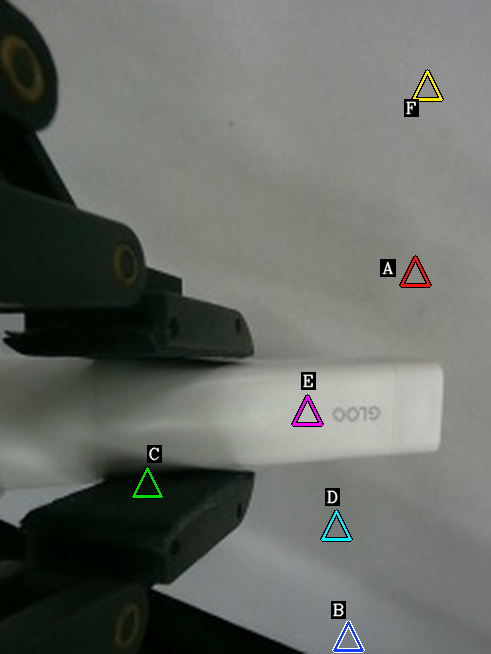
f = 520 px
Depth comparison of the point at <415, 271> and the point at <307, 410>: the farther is the point at <415, 271>.
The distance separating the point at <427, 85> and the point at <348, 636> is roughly 0.198 m.
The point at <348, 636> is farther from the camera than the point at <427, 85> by 0.050 m.
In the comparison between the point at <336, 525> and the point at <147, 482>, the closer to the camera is the point at <147, 482>.
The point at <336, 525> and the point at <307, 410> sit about 0.113 m from each other.
